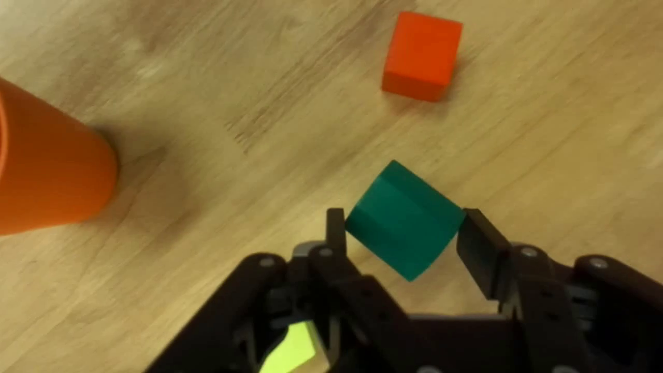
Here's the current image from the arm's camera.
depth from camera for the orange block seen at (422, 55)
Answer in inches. 7.3in
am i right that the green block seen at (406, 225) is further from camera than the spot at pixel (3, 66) No
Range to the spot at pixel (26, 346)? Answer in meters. 0.219m
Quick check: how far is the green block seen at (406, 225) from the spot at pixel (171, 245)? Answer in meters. 0.137m
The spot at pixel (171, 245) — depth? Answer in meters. 0.217m
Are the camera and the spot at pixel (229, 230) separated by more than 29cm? No
